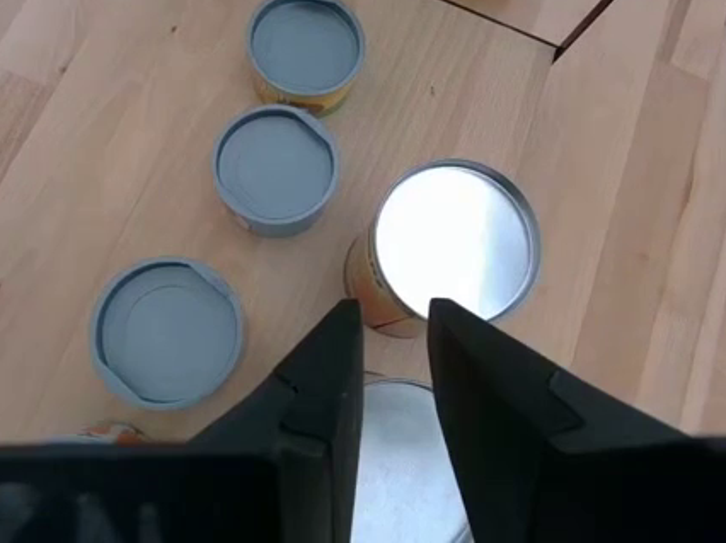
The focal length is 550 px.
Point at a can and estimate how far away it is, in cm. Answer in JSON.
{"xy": [305, 33], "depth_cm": 30.4}
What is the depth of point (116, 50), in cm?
36.5
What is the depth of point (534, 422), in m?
0.062
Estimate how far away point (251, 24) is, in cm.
29.4
